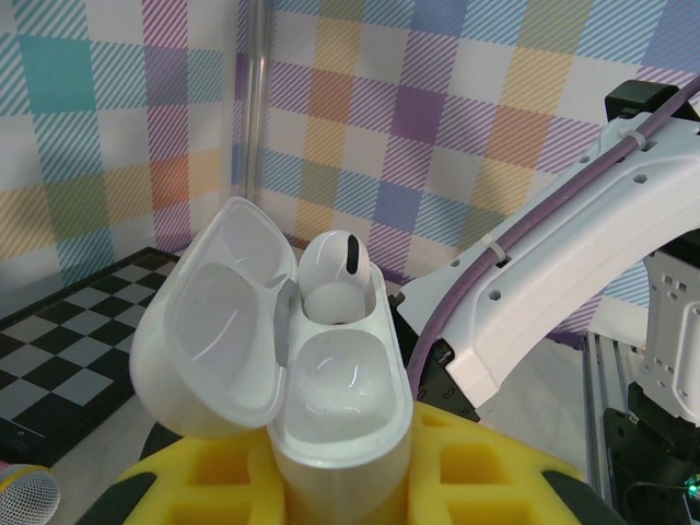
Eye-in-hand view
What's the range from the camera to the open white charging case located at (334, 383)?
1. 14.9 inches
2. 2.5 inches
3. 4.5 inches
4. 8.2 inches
2
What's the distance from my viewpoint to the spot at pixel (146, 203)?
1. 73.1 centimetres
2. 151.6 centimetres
1
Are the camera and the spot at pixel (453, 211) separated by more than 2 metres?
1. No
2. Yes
1
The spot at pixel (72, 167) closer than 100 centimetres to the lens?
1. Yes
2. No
1
